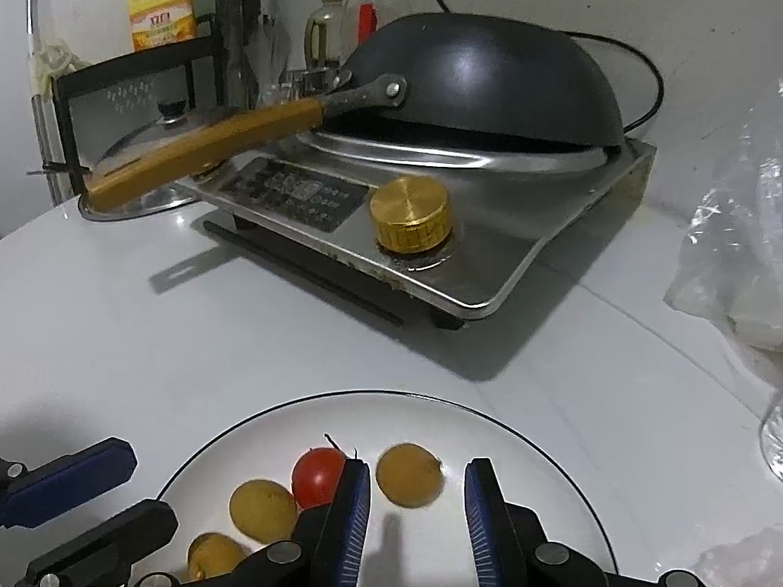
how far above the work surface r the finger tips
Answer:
5.9 cm
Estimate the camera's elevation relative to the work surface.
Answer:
17.4 cm
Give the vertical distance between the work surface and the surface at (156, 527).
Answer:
5.8 cm
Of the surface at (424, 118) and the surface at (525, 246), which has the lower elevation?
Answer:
the surface at (525, 246)
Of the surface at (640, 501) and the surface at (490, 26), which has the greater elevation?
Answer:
the surface at (490, 26)
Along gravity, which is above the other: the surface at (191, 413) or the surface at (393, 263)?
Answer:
the surface at (393, 263)
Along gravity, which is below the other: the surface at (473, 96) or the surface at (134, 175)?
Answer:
the surface at (134, 175)
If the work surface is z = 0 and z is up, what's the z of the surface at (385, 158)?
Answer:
8.4 cm
